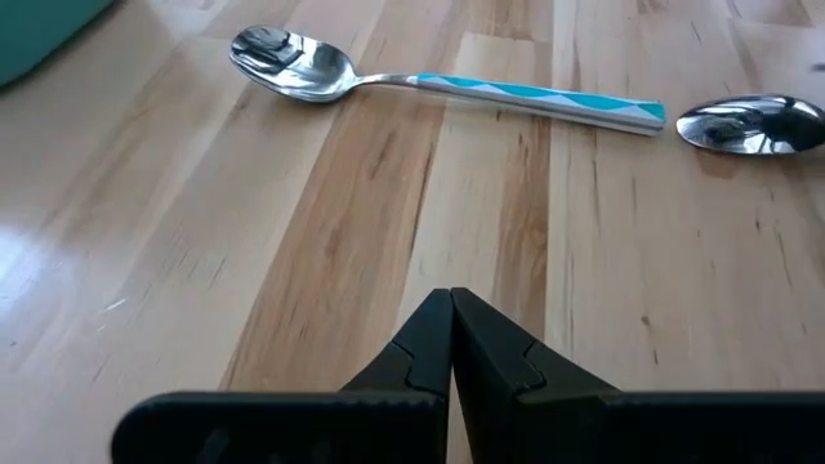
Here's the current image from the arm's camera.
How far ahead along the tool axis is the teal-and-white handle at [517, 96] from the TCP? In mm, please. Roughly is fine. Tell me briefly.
About 82 millimetres.

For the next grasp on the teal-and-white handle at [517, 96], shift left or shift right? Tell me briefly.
For the teal-and-white handle at [517, 96], it's right.

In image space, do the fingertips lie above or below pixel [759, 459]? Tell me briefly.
The fingertips appear above pixel [759, 459] in the photo.

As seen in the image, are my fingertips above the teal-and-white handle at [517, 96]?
No.

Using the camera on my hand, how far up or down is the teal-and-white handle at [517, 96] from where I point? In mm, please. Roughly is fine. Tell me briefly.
51 millimetres up.

